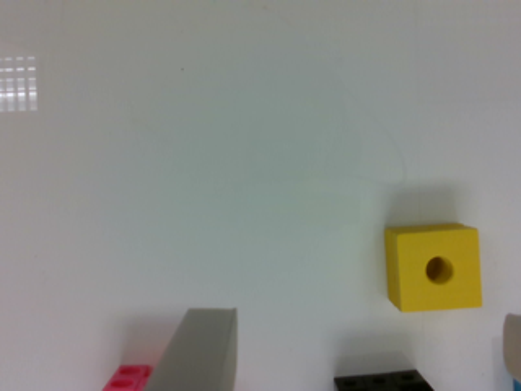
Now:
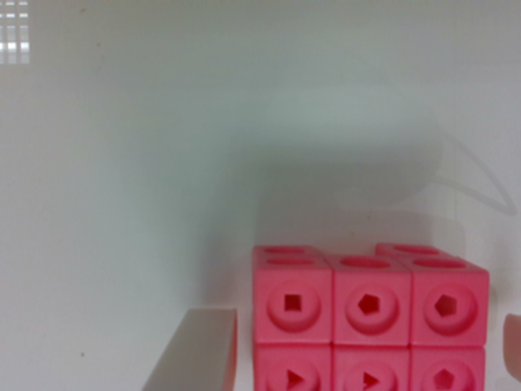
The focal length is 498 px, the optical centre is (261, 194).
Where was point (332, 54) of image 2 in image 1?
[154, 274]
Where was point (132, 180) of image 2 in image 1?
[59, 335]
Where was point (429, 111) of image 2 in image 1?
[201, 299]
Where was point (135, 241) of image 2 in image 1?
[61, 364]
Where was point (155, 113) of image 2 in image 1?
[69, 303]
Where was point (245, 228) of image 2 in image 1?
[113, 357]
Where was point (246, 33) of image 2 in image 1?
[112, 265]
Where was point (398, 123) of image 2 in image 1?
[187, 305]
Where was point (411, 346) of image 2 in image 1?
out of view
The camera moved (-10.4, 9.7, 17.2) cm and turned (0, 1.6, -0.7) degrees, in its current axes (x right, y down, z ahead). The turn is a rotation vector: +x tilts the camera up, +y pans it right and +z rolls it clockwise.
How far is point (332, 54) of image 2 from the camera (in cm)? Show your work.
In image 1: (154, 274)
Lens distortion: small
Without the rotation = (154, 274) rotated by (0, -1.6, 0.7) degrees = (138, 273)
Shift in y = 273 - 54 = 219 px
Pixels from centre = 273 - 194 = 79 px
Depth = (focal length * move down - pixels from centre * move ahead) / shift = (498 * 9.7 - 79 * 17.2) / 219 = (4830.6 - 1358.8) / 219 = 3471.8 / 219 = 15.9 cm
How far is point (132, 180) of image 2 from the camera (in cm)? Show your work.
In image 1: (59, 335)
Lens distortion: small
Without the rotation = (59, 335) rotated by (0, -1.6, 0.7) degrees = (41, 334)
Shift in y = 334 - 180 = 154 px
Pixels from centre = 334 - 194 = 140 px
Depth = (focal length * move down - pixels from centre * move ahead) / shift = (498 * 9.7 - 140 * 17.2) / 154 = (4830.6 - 2408) / 154 = 2422.6 / 154 = 15.7 cm
